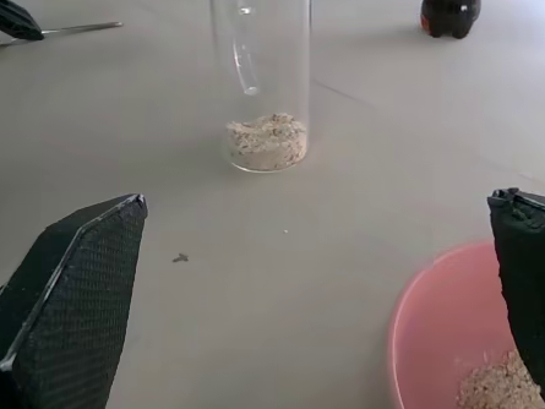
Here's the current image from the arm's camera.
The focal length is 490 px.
What distance is the point at [424, 131] from the camera at? Give it in cm. Format: JSON -> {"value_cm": 35.3}
Give me the range from the camera to the point at [347, 137]. Give it in cm. Format: JSON -> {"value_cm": 35.2}
Camera distance of the point at [229, 161]? Give it in cm. Format: JSON -> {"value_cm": 33.9}
Report the point-to-point distance between the point at [424, 131] and the point at [119, 173]. Give it in cm. Format: JSON -> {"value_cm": 21.9}
